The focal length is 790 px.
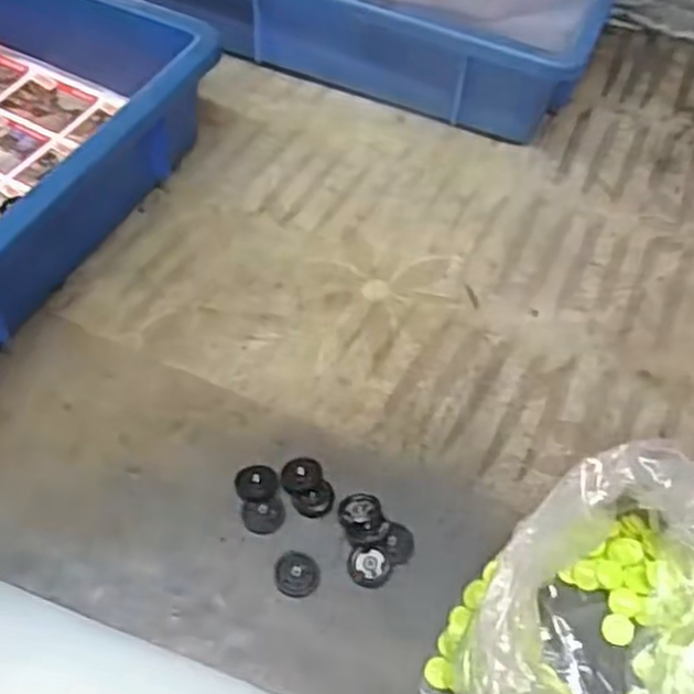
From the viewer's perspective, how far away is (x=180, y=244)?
0.47 m

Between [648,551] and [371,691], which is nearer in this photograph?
[371,691]

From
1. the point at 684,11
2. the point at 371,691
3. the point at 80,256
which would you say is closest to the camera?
the point at 371,691

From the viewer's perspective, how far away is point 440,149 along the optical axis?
53.8 cm

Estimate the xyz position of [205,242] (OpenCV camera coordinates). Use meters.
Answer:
(-0.085, -0.062, 0.474)

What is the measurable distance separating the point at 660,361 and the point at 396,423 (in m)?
0.15

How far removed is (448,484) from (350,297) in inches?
4.96

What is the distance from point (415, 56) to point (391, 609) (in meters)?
0.34

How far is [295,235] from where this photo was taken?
0.48 metres

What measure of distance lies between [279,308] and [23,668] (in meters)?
0.22

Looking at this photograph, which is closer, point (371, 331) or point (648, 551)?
point (648, 551)

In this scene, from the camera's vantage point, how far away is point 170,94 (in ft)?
1.45

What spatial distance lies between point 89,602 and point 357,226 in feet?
0.87

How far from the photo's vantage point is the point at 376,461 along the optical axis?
394 mm

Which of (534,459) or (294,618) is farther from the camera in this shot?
(534,459)

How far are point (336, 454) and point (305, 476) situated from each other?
0.02 metres

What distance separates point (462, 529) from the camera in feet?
1.23

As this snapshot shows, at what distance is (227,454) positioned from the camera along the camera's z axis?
39.0 cm

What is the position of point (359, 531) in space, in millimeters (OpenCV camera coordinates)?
(6, 86, 367)

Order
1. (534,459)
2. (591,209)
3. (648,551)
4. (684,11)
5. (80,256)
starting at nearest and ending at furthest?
(648,551) < (534,459) < (80,256) < (591,209) < (684,11)

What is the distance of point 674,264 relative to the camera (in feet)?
1.60

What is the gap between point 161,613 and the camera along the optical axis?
1.115 feet

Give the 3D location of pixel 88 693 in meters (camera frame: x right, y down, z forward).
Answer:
(-0.103, 0.138, 0.311)
